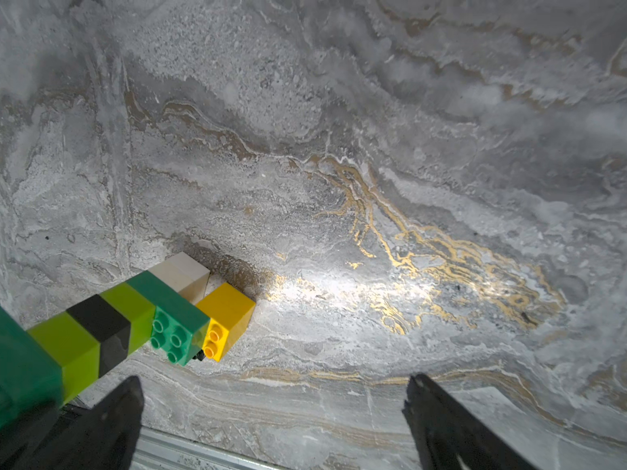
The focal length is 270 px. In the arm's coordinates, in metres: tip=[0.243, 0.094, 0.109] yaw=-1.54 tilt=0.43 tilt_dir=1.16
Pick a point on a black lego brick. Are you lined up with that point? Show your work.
Black lego brick: pixel (96, 315)
Spot straight below the gripper: (339, 275)
Offset right in the picture ≈ -0.128 m
Offset up in the picture ≈ -0.013 m
Picture right, in the arm's axes = (cos(yaw), sin(yaw)) = (cos(-1.54), sin(-1.54)) = (0.031, -1.000)
Picture up, in the arm's axes = (-sin(yaw), cos(yaw)) = (1.000, 0.031)
Move = offset right × picture right + offset up × picture up = -0.128 × (0.031, -1.000) + (-0.013) × (1.000, 0.031) = (-0.017, 0.128) m
Target = tip + move = (0.243, 0.094) + (-0.017, 0.128) = (0.226, 0.222) m
Length of the move = √((-0.017)² + 0.128²) = 0.129 m
Lined up (within 0.02 m)? 0.129 ≥ 0.02, so no
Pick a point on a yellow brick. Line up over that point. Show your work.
Yellow brick: pixel (225, 305)
Spot straight below the gripper: (339, 275)
Offset right in the picture ≈ -0.079 m
Offset up in the picture ≈ -0.028 m
Picture right, in the arm's axes = (cos(yaw), sin(yaw)) = (cos(-1.54), sin(-1.54)) = (0.031, -1.000)
Picture up, in the arm's axes = (-sin(yaw), cos(yaw)) = (1.000, 0.031)
Move = offset right × picture right + offset up × picture up = -0.079 × (0.031, -1.000) + (-0.028) × (1.000, 0.031) = (-0.030, 0.078) m
Target = tip + move = (0.243, 0.094) + (-0.030, 0.078) = (0.213, 0.172) m
Length of the move = √((-0.030)² + 0.078²) = 0.084 m
Already lined up (within 0.02 m)? 0.084 ≥ 0.02, so no
